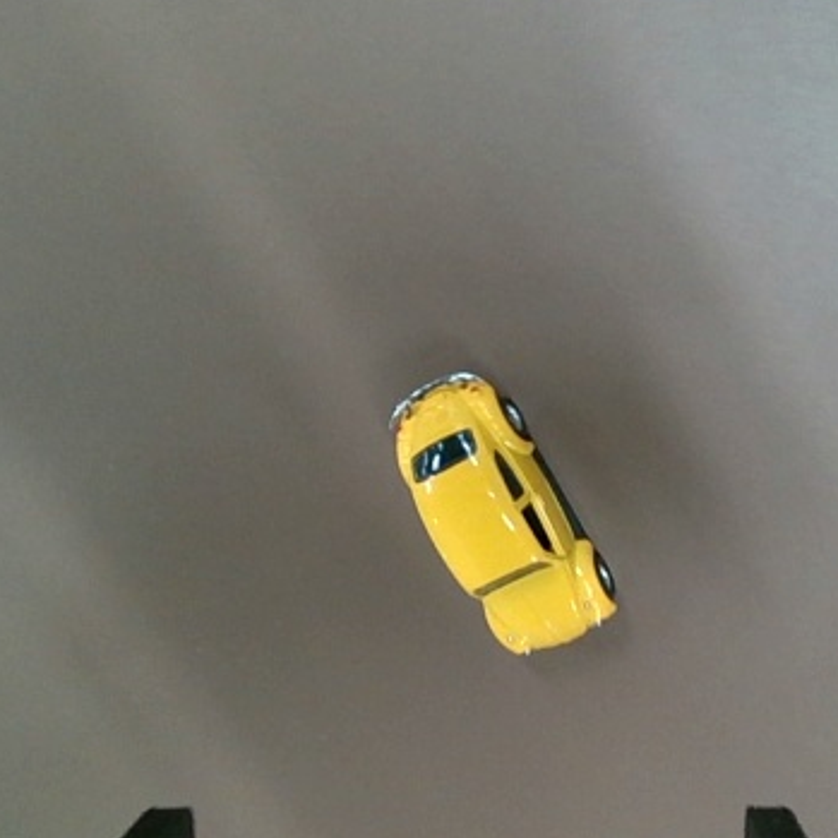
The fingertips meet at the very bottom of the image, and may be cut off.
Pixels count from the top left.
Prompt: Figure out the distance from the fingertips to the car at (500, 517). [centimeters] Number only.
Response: 16.1

